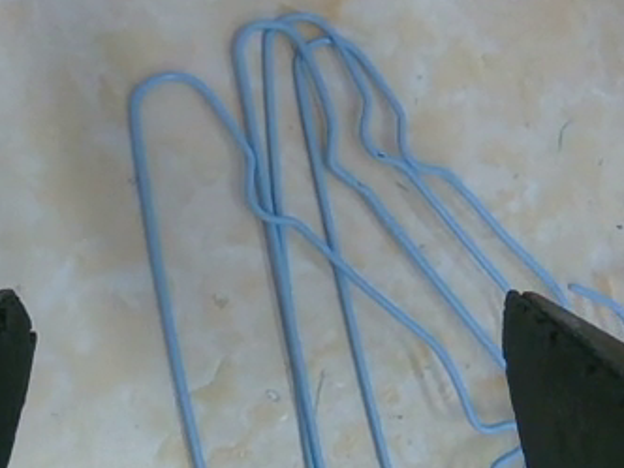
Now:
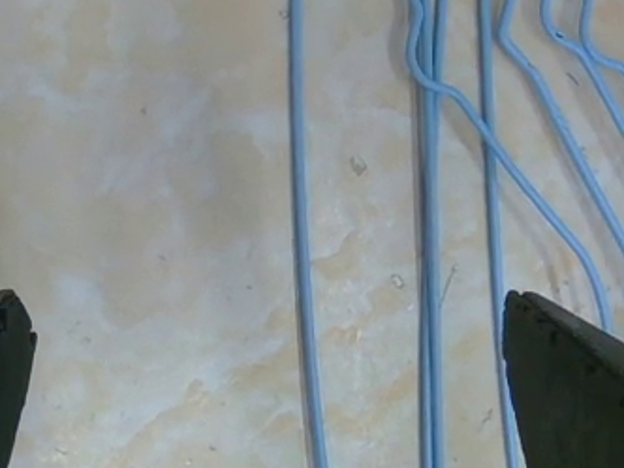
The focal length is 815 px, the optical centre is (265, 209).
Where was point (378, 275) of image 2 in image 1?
[254, 393]
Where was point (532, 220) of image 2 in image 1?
[386, 318]
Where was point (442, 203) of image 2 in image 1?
[302, 319]
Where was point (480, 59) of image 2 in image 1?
[315, 186]
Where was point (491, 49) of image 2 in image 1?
[324, 176]
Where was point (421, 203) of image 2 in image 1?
[283, 322]
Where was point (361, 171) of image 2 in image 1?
[224, 304]
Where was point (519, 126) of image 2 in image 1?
[360, 238]
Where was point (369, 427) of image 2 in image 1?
out of view
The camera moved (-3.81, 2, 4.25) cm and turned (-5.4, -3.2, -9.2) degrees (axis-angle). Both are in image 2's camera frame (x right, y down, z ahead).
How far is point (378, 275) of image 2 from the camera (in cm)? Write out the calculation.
In image 1: (254, 393)
Lens distortion: small
Corrected for the turn = (254, 393) rotated by (5.4, 3.2, 9.2) degrees = (276, 314)
Disparity in x = 276 − 378 = -102 px
Pixels from centre = 276 − 265 = 11 px
Depth = (focal length × move right − pixels from centre × move ahead) ÷ disparity = (815 × (-3.81) − 11 × 4.25) ÷ (-102) = (-3105.15 − 46.75) ÷ (-102) = -3151.9 ÷ (-102) = 30.9 cm
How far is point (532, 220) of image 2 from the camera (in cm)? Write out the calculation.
In image 1: (386, 318)
Lens distortion: small
Corrected for the turn = (386, 318) rotated by (5.4, 3.2, 9.2) degrees = (419, 263)
Disparity in x = 419 − 532 = -113 px
Pixels from centre = 419 − 265 = 154 px
Depth = (focal length × move right − pixels from centre × move ahead) ÷ disparity = (815 × (-3.81) − 154 × 4.25) ÷ (-113) = (-3105.15 − 654.5) ÷ (-113) = -3759.65 ÷ (-113) = 33.3 cm
